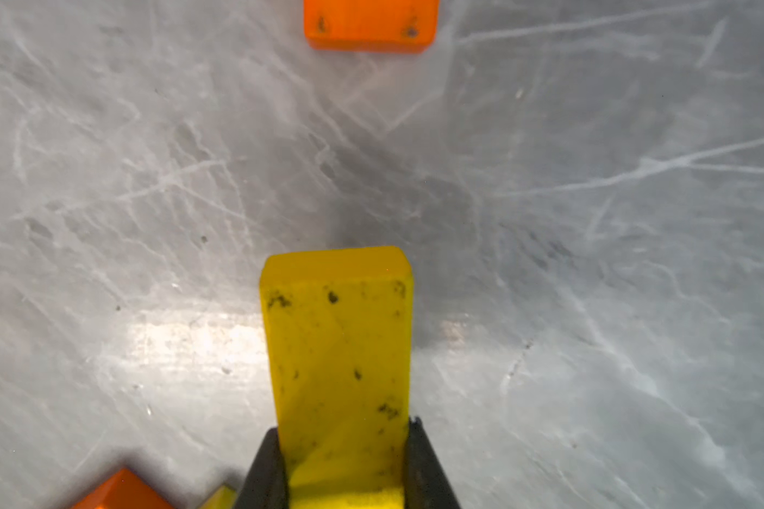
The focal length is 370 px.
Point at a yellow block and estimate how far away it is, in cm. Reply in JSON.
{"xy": [336, 296], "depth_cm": 7.1}
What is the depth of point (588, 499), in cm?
13.6
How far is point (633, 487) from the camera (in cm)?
13.4
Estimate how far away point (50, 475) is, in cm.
12.9
